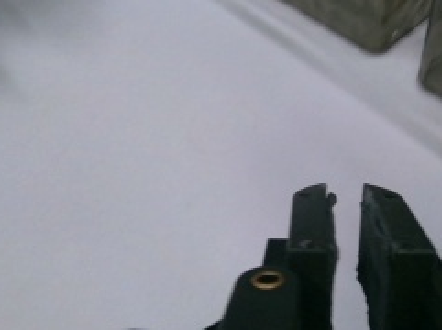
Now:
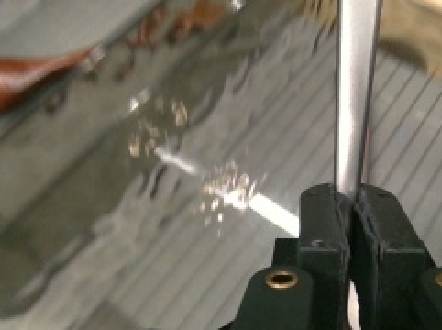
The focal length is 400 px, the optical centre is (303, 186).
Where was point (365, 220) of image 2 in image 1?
on the gripper
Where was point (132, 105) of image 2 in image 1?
out of view
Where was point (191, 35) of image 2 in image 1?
out of view
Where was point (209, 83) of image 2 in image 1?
out of view
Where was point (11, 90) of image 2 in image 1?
out of view
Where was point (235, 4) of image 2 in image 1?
out of view
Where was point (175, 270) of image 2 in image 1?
out of view
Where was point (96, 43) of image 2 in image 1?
out of view
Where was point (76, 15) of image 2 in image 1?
out of view
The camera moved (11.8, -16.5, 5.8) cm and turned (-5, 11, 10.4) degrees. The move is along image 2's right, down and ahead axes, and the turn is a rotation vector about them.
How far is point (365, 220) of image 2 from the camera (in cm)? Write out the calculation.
Same point in image 1: it moves with the camera, so can't triangulate
Depth ≈ 8.7 cm
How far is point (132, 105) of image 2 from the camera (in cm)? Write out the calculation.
Same point in image 1: out of view, so can't triangulate
Depth ≈ 17.9 cm
